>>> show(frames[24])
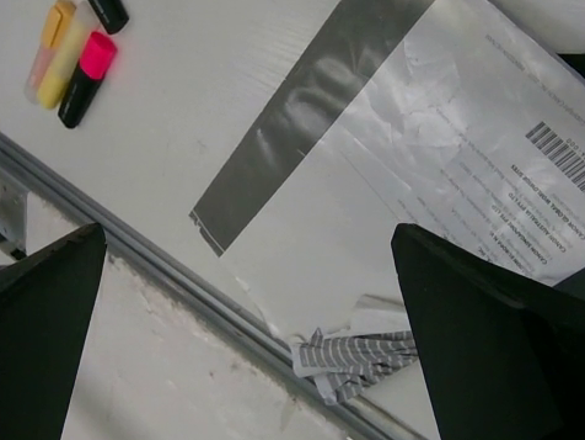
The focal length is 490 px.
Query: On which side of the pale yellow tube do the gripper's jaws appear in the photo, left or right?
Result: Right
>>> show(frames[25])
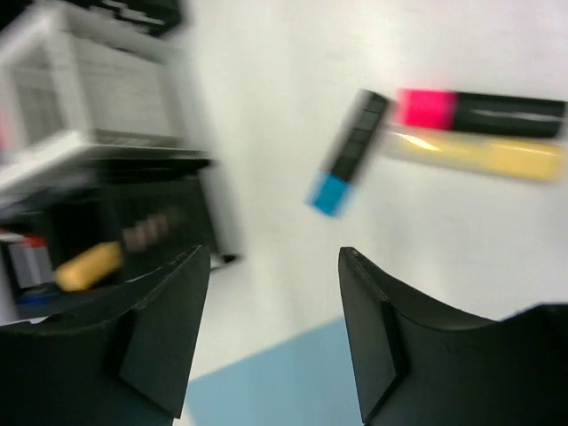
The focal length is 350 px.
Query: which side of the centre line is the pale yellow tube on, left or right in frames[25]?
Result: Right
